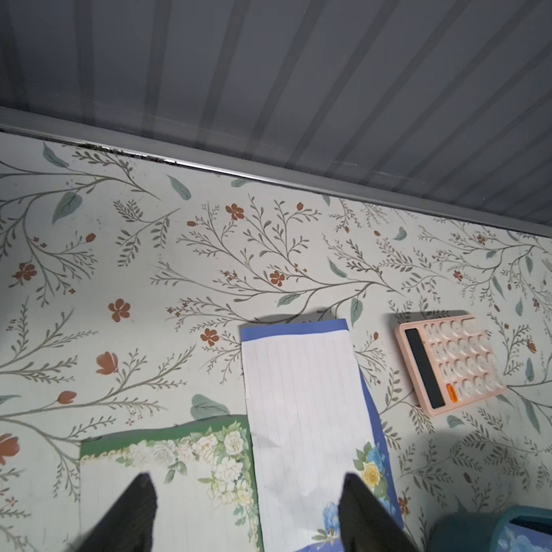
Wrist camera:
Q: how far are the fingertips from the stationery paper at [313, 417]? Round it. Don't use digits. Nineteen centimetres
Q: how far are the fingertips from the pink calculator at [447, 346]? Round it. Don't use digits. Thirty-four centimetres
